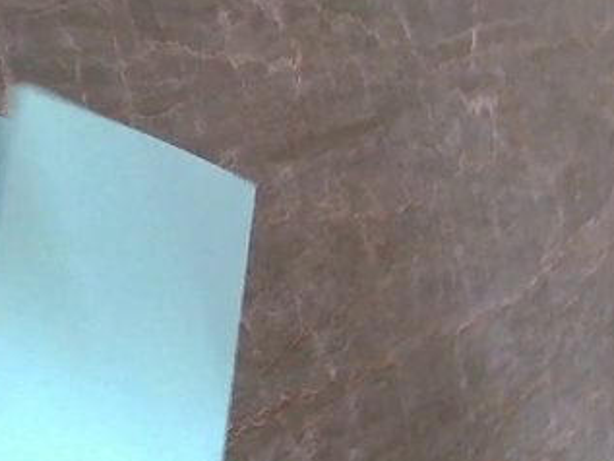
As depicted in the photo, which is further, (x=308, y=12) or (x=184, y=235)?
(x=308, y=12)

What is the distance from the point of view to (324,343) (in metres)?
0.262

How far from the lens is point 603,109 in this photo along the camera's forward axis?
0.467 meters

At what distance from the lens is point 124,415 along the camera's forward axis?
0.179m

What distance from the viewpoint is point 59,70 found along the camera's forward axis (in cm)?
18.4

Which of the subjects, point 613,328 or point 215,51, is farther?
point 613,328

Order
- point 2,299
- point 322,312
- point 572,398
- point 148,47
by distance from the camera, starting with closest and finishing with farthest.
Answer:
point 2,299 → point 148,47 → point 322,312 → point 572,398

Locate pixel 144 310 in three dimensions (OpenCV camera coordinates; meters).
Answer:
(-0.040, 0.020, 0.184)

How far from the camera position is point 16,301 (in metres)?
0.157

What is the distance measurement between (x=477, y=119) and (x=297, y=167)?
4.96 inches

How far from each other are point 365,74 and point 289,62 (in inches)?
1.65

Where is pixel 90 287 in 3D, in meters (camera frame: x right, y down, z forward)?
(-0.050, 0.013, 0.171)

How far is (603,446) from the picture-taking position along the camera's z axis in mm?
450

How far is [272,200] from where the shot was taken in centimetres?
24.4

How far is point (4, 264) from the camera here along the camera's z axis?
155 millimetres

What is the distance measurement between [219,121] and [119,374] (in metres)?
0.086

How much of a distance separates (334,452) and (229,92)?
12.7cm

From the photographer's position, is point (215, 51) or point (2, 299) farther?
point (215, 51)

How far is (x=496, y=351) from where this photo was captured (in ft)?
1.171

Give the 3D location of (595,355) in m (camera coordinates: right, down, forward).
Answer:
(0.156, 0.069, 0.445)

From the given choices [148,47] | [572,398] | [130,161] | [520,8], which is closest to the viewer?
[130,161]

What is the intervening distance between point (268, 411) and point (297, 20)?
12.8 cm
